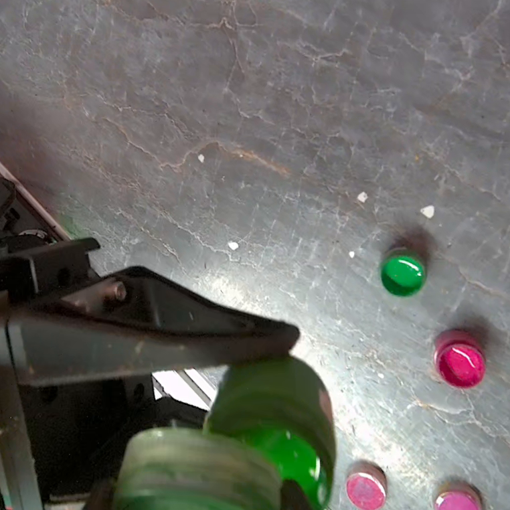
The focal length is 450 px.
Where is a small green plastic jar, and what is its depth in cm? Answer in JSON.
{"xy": [269, 409], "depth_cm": 10.8}
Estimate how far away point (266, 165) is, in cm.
38.7
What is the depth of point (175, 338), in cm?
12.8
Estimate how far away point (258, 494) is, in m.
0.082
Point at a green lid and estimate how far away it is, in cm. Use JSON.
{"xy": [197, 490], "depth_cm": 8.0}
